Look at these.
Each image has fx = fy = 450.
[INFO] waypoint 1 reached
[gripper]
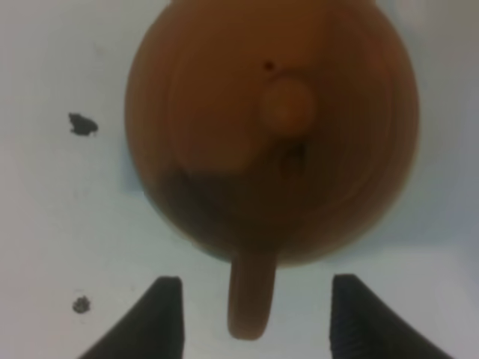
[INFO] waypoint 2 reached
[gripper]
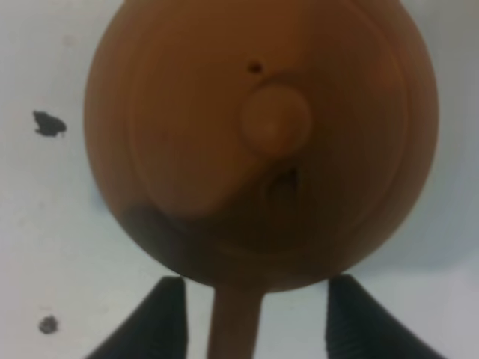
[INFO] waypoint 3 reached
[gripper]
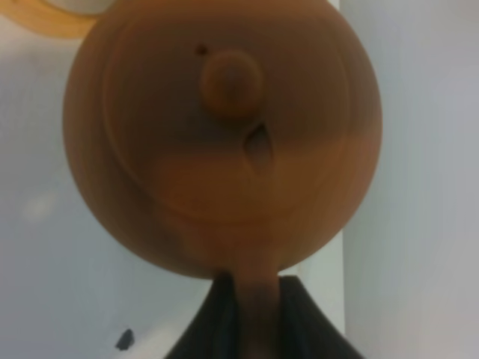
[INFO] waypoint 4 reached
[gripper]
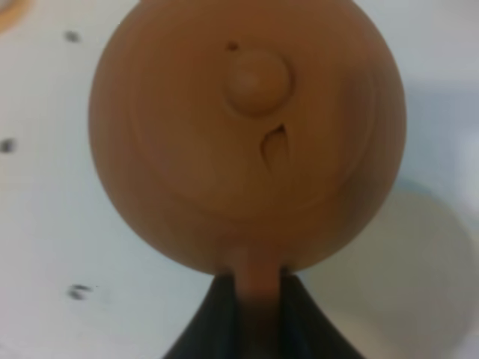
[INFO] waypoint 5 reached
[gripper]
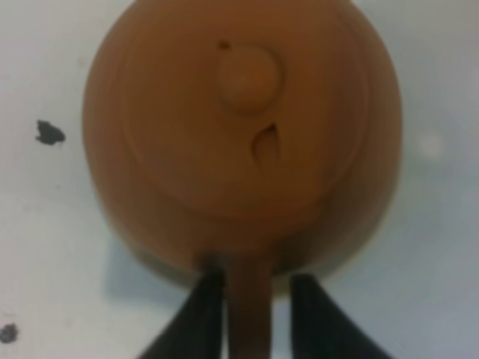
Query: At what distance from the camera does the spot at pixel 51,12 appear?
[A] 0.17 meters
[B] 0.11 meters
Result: A
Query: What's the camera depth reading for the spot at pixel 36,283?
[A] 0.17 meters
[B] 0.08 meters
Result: A
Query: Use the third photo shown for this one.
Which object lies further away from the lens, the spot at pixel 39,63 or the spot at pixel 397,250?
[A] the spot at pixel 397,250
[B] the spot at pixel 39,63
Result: A
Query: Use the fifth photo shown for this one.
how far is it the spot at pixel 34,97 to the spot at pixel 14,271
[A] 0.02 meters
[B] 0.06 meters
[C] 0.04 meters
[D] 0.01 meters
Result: B
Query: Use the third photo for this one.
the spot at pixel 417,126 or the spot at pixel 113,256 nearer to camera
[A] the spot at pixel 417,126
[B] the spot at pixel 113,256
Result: B
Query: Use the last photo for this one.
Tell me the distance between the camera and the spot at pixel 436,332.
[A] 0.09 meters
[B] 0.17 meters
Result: B
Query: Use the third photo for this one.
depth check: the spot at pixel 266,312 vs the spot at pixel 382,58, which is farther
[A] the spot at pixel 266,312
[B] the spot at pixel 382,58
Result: B
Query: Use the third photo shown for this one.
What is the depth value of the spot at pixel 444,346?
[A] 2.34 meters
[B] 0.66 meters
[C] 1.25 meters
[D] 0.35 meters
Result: D
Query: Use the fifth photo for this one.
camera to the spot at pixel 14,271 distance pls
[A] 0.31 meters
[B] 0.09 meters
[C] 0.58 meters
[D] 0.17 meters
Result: D
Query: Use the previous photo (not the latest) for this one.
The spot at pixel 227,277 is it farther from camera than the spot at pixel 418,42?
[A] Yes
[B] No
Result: B
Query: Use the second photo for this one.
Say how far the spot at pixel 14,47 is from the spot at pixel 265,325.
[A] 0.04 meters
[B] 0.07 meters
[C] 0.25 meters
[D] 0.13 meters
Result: D
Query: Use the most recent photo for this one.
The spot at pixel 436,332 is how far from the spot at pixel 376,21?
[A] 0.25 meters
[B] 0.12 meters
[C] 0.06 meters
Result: B
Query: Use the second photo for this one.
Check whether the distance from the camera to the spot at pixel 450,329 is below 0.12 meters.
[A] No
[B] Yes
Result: A
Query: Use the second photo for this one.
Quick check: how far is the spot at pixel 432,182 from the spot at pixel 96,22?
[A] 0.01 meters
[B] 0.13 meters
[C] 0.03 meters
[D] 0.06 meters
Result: B
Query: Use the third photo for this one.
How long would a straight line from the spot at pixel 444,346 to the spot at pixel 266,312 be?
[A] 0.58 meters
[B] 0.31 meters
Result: B
